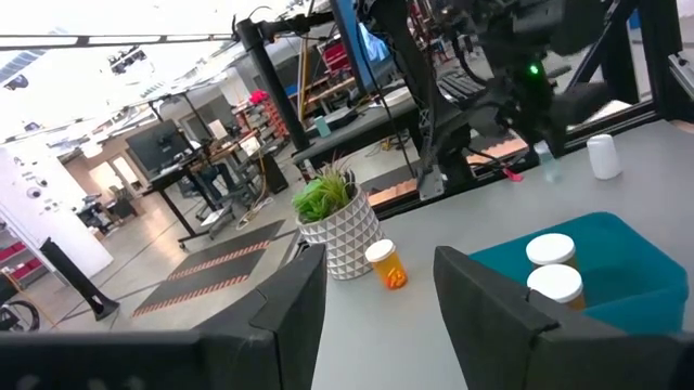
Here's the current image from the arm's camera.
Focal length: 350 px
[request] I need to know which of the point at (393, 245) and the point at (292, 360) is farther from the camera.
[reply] The point at (393, 245)
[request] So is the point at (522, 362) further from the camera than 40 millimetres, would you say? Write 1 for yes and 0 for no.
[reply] 1
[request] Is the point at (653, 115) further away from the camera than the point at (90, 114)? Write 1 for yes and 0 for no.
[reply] 0
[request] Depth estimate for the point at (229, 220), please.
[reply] 4195 millimetres
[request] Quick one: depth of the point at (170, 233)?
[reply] 4824 millimetres
